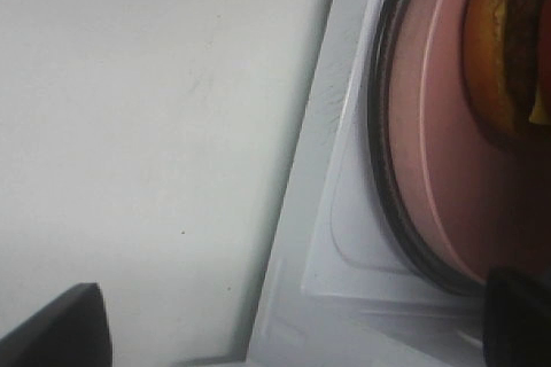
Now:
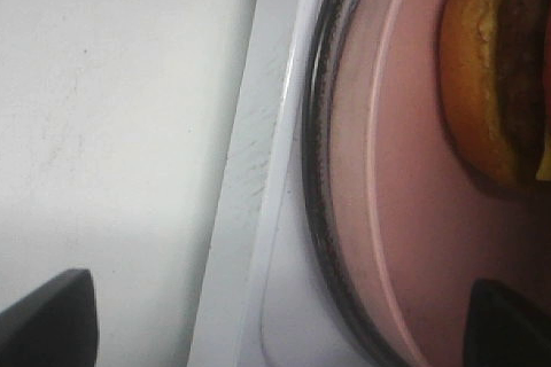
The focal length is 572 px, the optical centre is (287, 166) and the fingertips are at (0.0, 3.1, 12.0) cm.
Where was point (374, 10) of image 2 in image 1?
out of view
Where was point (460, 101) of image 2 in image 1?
[478, 66]
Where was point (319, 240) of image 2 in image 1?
[376, 160]
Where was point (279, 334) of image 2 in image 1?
[343, 223]
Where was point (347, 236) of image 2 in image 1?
[400, 148]
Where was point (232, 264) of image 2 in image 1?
[313, 169]
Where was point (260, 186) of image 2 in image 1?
[336, 115]
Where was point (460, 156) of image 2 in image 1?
[474, 110]
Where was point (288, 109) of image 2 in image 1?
[360, 62]
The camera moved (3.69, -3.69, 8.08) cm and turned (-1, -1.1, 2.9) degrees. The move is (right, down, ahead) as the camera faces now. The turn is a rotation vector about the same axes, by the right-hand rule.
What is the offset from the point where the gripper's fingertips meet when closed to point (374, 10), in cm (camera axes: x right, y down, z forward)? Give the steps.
Match in image 1: out of view, so can't triangulate
Estimated depth ≈ 17.0 cm
Right of the camera = (x − centre x) × depth / focal length = (374 − 287) × 17.0 / 572 = 2.6 cm
Down from the camera = (y − centre y) × depth / focal length = (10 − 166) × 17.0 / 572 = -4.6 cm
Offset = (right, down, depth) − fingertips = (2.6, -4.6, 17.0) − (0.0, 3.1, 12.0) = (2.6, -7.7, 5.0) cm
Would closing now pinch that exact spot? no
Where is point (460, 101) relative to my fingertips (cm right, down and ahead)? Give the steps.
Match in image 1: (478, 66)
Lens distortion: small
Without the rotation = (478, 66) rotated by (1, 1.1, -2.9) degrees = (485, 45)
Shift in y = 45 − 101 = -56 px
Pixels from centre = 45 − 166 = -121 px
Depth = (focal length × move down − pixels from centre × move ahead) / shift = (572 × (-3.69) − (-121) × 8.08) / (-56) = (-2110.68 − (-977.68)) / (-56) = -1133 / (-56) = 20.2 cm
Right of the camera = (x − centre x) × depth / focal length = (460 − 287) × 20.2 / 572 = 6.1 cm
Down from the camera = (y − centre y) × depth / focal length = (101 − 166) × 20.2 / 572 = -2.3 cm
Offset = (right, down, depth) − fingertips = (6.1, -2.3, 20.2) − (0.0, 3.1, 12.0) = (6.1, -5.4, 8.2) cm
Would closing now pinch that exact spot? no
